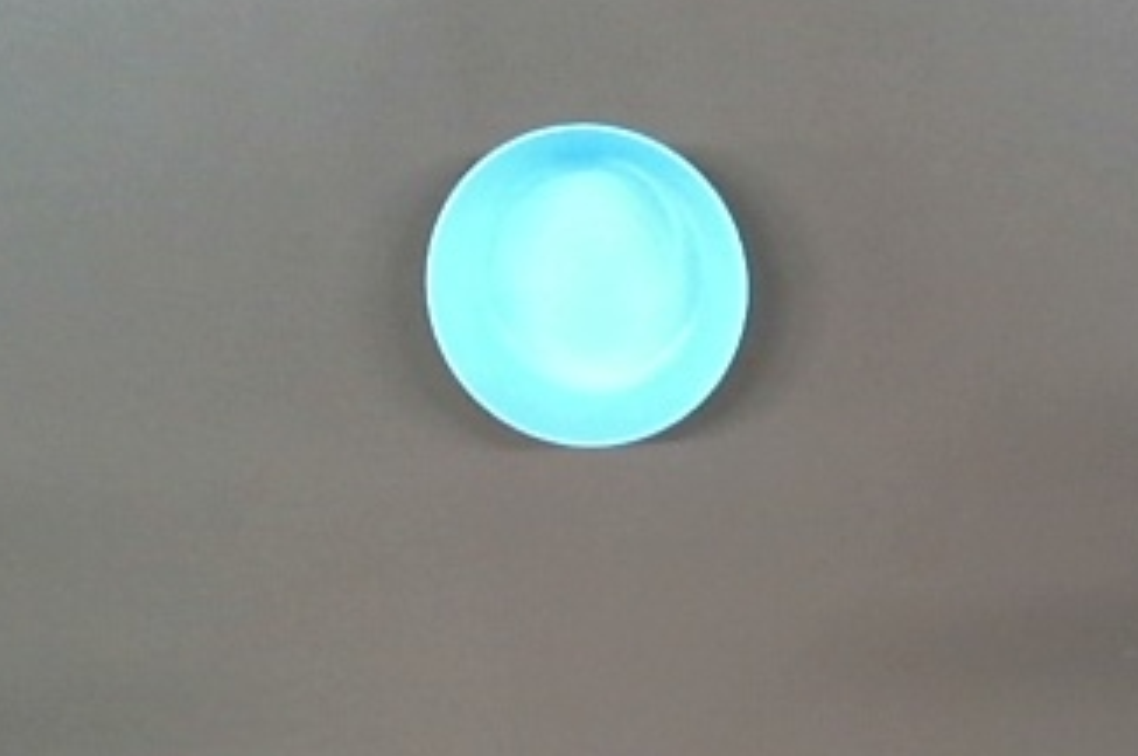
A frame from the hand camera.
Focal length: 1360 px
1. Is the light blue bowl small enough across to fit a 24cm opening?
Yes
